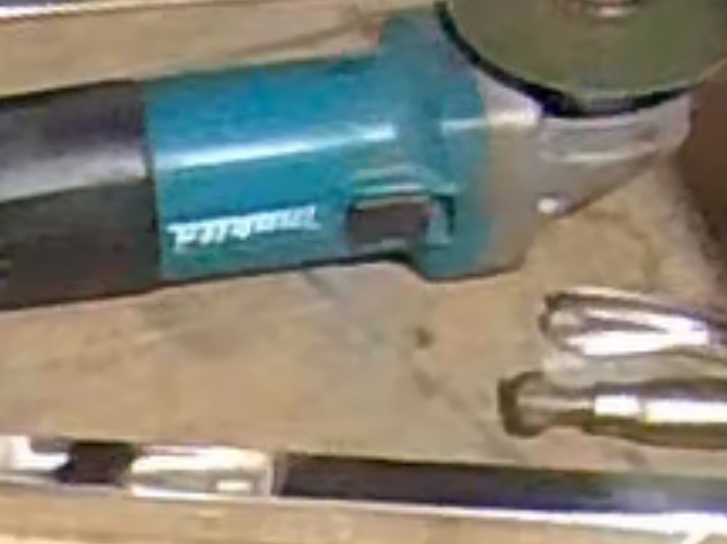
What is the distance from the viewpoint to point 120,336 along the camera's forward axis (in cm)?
59.7

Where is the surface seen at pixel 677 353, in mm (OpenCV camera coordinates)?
(96, 24, 595)

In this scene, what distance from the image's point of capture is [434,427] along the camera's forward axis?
0.582 metres

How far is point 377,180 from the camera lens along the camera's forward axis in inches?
23.01

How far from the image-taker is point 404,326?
0.613 meters

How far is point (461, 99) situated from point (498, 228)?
46 millimetres

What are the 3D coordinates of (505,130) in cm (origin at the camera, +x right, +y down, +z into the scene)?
(4.3, -4.3, 58.4)

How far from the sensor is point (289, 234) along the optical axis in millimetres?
591

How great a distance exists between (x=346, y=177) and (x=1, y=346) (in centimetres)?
11.8

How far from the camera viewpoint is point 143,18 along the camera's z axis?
2.374 ft

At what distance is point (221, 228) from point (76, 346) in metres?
0.058

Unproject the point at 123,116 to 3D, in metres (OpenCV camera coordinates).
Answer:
(-0.072, -0.047, 0.576)

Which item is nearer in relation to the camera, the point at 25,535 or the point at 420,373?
the point at 25,535

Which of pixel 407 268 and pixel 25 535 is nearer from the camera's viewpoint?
pixel 25 535

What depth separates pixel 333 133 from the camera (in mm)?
584

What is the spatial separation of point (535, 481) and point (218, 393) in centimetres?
10.6

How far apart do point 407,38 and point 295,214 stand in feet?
0.207

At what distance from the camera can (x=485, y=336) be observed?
1.996 ft

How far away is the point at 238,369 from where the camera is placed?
593mm

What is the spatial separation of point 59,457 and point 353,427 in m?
0.090
